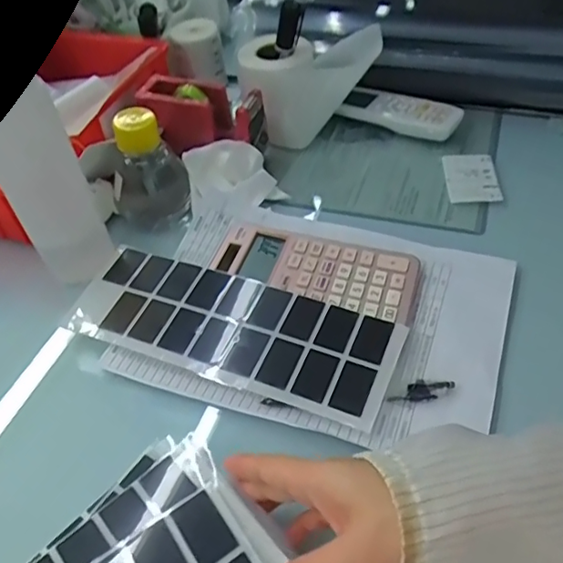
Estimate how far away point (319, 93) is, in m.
0.611
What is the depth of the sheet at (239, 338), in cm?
45.6
